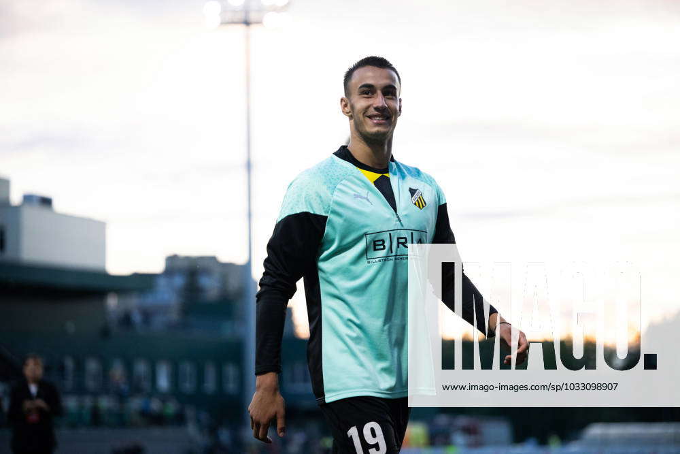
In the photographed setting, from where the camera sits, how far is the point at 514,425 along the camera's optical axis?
71.0m

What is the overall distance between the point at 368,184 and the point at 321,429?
4914 cm

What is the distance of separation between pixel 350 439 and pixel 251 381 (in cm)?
2648

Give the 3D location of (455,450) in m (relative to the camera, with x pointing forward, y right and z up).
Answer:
(31.33, 3.44, -6.63)

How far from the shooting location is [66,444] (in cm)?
2472

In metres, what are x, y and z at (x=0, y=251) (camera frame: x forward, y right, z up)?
(43.75, -14.06, -1.01)

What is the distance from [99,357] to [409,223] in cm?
4762

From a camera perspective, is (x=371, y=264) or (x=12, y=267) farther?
(x=12, y=267)

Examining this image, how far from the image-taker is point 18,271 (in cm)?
4391

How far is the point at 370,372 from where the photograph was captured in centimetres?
366

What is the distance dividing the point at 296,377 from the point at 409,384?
182 ft

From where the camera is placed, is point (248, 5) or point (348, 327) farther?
point (248, 5)

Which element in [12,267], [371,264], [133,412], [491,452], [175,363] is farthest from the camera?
[175,363]

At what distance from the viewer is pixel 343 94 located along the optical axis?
3949mm

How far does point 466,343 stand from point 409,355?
139cm

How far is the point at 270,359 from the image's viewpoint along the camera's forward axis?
140 inches

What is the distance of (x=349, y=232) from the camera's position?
371 centimetres

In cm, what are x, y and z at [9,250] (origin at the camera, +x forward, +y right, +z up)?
(4394, -1375, -99)

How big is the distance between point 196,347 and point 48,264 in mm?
10755

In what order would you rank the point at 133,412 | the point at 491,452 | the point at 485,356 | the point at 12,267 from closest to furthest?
1. the point at 485,356
2. the point at 491,452
3. the point at 133,412
4. the point at 12,267

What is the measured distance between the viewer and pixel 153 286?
51.5 meters

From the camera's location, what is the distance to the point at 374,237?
3.71 m
